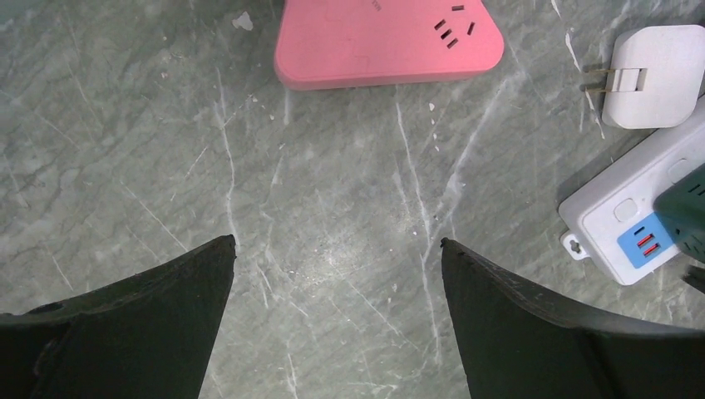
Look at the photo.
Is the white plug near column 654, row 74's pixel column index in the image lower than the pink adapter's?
no
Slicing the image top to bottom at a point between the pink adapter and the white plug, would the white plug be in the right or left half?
right
